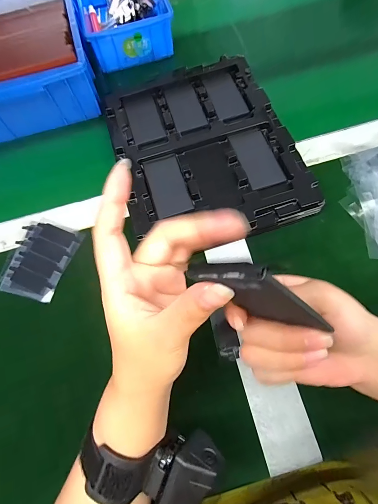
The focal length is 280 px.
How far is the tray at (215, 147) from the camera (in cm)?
36.3
